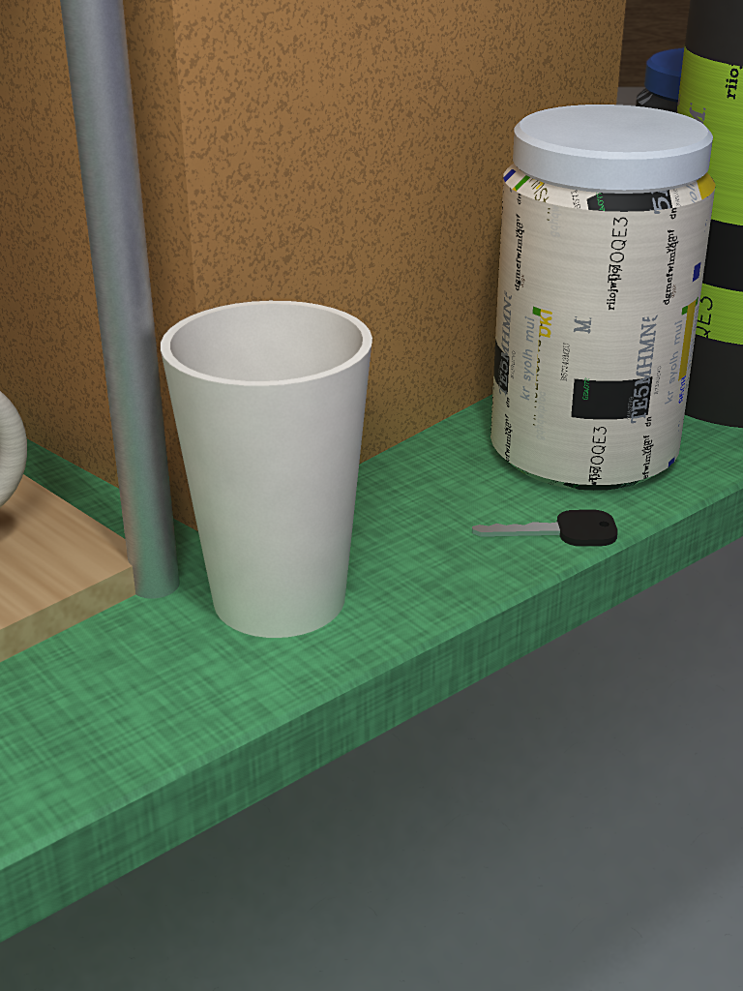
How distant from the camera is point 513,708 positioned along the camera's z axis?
1359 millimetres

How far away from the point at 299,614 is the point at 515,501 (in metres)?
0.123

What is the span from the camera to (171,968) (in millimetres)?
1071

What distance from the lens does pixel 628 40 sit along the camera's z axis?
12.406 ft

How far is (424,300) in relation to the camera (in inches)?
21.13

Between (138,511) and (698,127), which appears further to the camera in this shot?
(698,127)

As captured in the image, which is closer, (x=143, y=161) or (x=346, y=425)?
(x=346, y=425)

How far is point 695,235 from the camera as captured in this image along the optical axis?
1.555ft

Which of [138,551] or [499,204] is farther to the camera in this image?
[499,204]

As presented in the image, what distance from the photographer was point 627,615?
1.505 m

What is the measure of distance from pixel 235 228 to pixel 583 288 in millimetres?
131

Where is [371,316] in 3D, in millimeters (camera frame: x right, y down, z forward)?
(0, -72, 515)

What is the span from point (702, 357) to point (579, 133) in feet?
0.444

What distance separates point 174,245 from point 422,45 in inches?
5.10

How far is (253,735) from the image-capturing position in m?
0.395

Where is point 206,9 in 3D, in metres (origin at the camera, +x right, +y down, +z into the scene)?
(-0.052, -0.154, 0.401)

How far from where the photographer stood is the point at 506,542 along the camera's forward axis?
488 millimetres
